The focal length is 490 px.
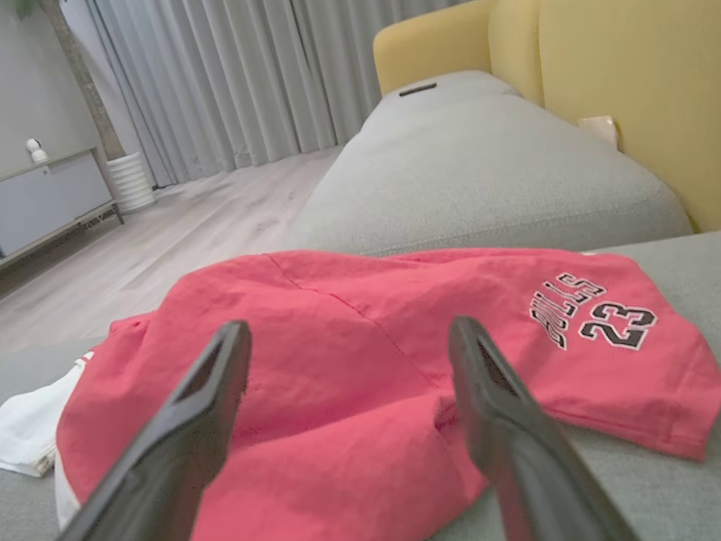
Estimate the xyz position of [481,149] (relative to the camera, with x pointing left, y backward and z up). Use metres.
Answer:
(-0.208, -0.866, 0.208)

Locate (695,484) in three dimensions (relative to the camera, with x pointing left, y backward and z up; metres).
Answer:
(-0.133, -0.192, -0.085)

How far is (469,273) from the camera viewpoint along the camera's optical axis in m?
0.28

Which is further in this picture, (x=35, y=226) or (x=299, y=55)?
(x=299, y=55)

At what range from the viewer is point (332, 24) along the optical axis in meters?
3.53

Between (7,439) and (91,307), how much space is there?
63.51 inches

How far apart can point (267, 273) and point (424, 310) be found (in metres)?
0.10

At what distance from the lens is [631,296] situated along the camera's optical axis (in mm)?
282

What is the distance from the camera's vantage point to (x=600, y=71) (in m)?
0.94

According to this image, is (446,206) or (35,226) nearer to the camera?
(446,206)

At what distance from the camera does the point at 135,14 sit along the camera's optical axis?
362.5cm

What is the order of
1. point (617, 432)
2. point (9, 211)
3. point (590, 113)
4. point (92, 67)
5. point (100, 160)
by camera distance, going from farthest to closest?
point (92, 67), point (100, 160), point (9, 211), point (590, 113), point (617, 432)

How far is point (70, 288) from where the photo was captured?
2069 millimetres

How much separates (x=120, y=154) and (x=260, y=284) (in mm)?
3638

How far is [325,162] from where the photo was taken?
10.731ft

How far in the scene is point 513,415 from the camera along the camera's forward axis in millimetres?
79

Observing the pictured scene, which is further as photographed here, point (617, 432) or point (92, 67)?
point (92, 67)

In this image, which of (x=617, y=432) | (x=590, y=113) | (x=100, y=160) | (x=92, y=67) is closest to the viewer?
(x=617, y=432)

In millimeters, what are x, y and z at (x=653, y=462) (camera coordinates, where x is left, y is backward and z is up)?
(-123, -204, -81)

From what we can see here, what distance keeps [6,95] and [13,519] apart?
3335 millimetres

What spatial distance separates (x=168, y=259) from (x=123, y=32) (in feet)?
8.34

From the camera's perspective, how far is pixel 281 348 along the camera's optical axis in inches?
9.66

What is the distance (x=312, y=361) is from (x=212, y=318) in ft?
0.20
